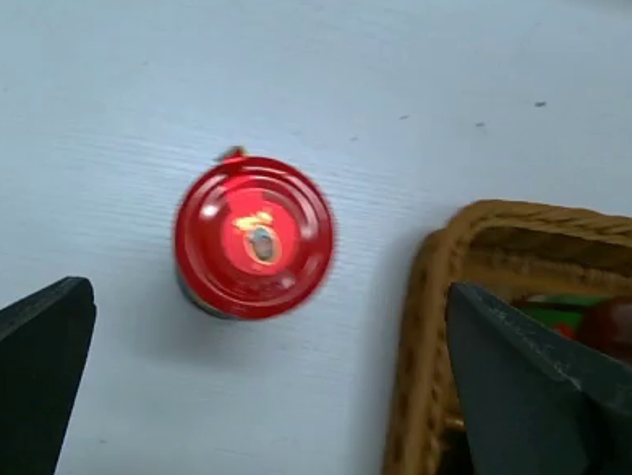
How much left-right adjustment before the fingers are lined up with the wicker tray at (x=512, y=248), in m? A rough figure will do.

right by 0.15

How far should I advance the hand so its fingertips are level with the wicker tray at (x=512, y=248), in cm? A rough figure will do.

16

